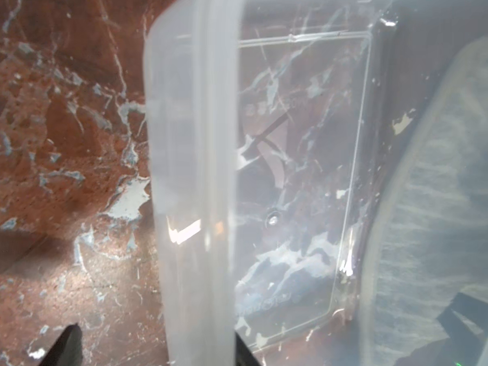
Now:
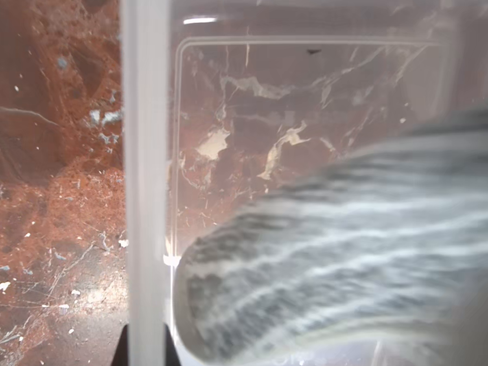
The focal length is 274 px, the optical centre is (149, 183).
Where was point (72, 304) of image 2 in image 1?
out of view
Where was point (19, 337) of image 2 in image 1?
out of view
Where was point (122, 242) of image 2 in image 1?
[34, 354]
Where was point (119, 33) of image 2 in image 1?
out of view
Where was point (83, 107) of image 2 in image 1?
out of view
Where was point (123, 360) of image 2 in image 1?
on the gripper
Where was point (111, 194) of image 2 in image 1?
out of view
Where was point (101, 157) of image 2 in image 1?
out of view
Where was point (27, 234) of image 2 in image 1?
out of view
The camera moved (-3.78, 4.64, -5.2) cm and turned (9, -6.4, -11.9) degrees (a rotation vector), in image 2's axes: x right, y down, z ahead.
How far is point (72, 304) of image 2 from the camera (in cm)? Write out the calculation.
In image 1: out of view, so can't triangulate
Depth ≈ 17.3 cm
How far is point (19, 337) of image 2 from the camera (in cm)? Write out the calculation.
In image 1: out of view, so can't triangulate
Depth ≈ 17.2 cm
